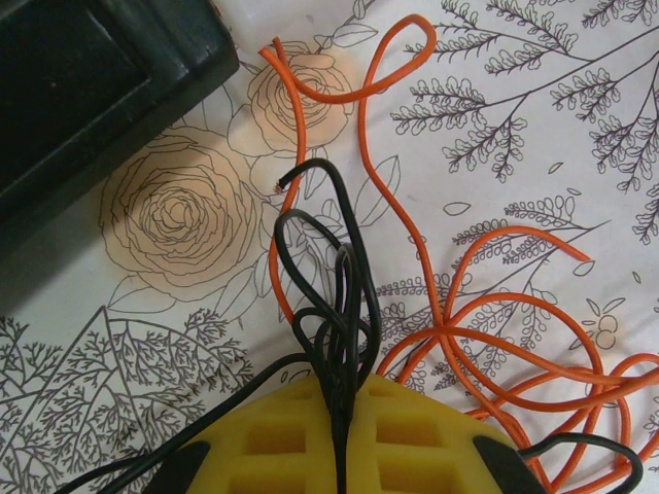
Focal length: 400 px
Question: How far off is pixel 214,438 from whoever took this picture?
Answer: 65 mm

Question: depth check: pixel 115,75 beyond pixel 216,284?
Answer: No

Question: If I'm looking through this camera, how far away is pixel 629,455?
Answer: 93 mm

